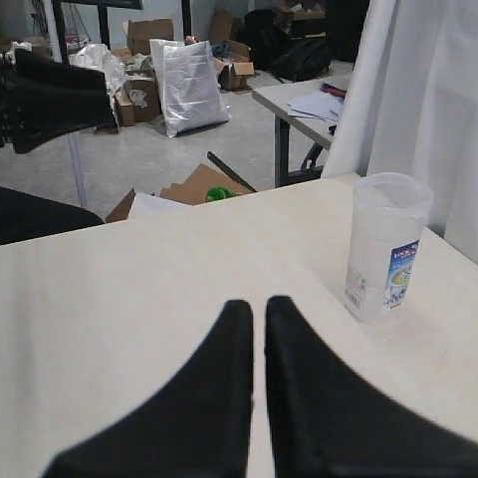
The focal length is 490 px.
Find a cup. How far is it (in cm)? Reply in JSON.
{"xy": [391, 201], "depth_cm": 57.3}
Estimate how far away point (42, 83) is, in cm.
37.4
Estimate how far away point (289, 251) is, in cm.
73.5
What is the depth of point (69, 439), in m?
0.48
